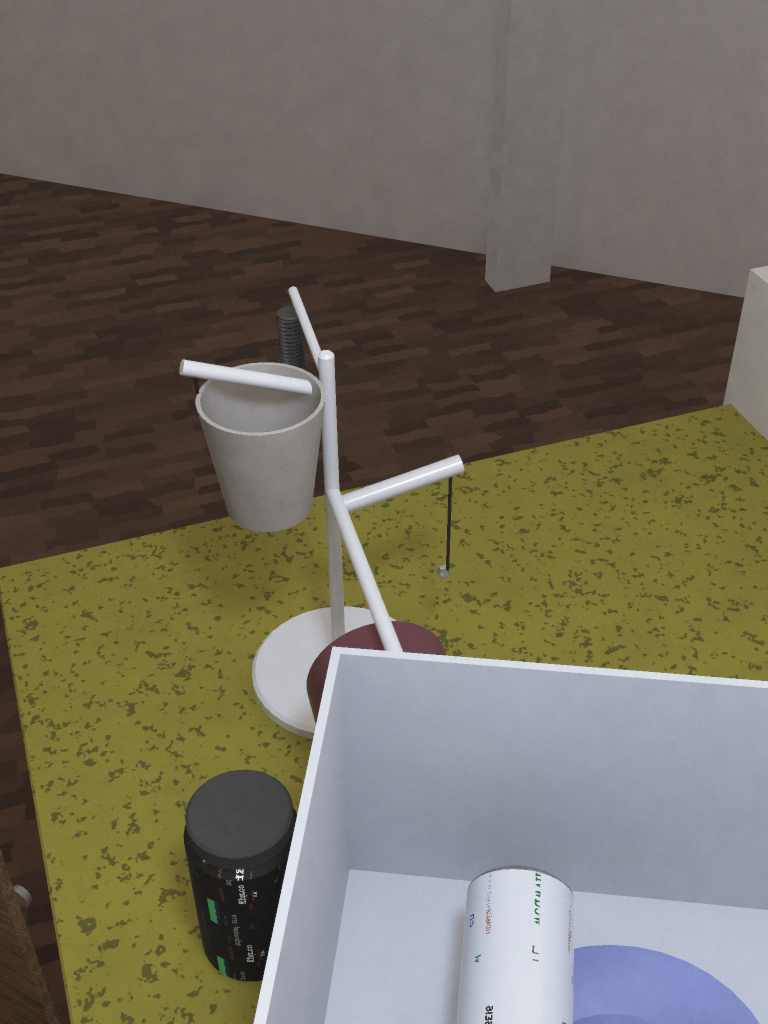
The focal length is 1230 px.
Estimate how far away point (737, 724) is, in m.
0.731
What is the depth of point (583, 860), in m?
0.832
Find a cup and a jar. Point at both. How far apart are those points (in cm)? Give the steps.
Cup: at (264, 461), depth ~ 79.3 cm
Jar: at (238, 866), depth ~ 72.6 cm
Gap across the image ~ 24.1 cm
Depth gap = 79.3 - 72.6 = 6.7 cm
Straight-line distance = sqrt(gap across the image**2 + depth gap**2) = sqrt(24.1**2 + 6.7**2) = 25.0 cm
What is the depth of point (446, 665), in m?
0.728
